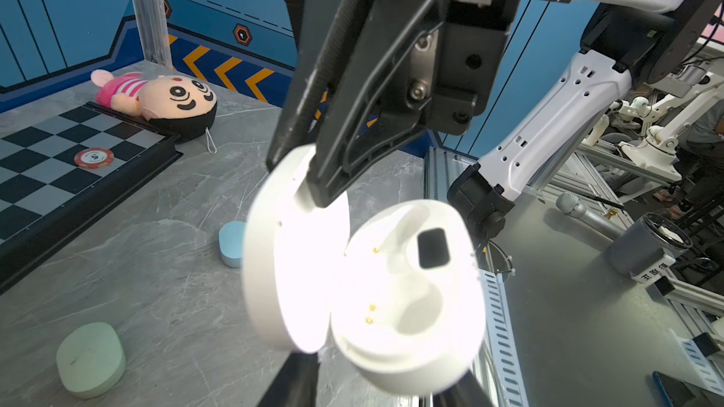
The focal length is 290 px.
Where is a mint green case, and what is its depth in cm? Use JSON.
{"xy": [91, 360], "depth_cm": 25.6}
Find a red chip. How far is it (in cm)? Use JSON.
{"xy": [94, 157], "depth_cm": 39.5}
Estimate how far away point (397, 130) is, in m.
0.127
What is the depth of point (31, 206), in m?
0.327
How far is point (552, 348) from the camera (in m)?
0.428
